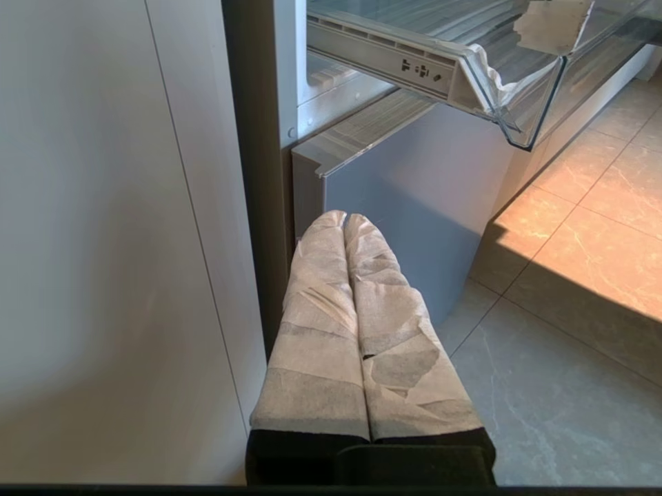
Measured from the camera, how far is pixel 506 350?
121.1cm

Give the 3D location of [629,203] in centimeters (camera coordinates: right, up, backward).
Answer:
(104.9, 15.7, -164.6)

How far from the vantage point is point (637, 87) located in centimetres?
225.3

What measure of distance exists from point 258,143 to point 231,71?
7.6cm

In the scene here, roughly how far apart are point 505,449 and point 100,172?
3.377 ft

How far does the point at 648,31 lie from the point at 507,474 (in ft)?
2.828

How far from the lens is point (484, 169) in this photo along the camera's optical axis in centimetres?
83.5

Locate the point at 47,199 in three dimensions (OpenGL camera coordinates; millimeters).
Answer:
(-202, 35, -308)

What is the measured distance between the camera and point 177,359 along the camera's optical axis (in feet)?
1.722

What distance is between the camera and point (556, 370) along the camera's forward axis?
117.4 centimetres

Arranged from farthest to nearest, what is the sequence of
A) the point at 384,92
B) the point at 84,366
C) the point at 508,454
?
1. the point at 508,454
2. the point at 384,92
3. the point at 84,366

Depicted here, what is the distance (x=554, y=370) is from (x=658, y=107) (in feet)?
5.324

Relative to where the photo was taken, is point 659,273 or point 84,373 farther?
point 659,273

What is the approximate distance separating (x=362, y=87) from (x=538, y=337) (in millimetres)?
986

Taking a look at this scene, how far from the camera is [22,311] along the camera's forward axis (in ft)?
1.097

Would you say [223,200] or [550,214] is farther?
[550,214]

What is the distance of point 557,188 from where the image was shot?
5.577 feet

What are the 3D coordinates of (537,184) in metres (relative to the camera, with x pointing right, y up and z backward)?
(0.758, 0.236, -1.710)

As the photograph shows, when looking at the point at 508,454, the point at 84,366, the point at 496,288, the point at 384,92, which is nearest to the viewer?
the point at 84,366

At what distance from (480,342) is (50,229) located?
112.1 cm

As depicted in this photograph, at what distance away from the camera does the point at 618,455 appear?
1.029 m

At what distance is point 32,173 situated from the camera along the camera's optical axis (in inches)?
11.46

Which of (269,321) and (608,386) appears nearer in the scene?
(269,321)
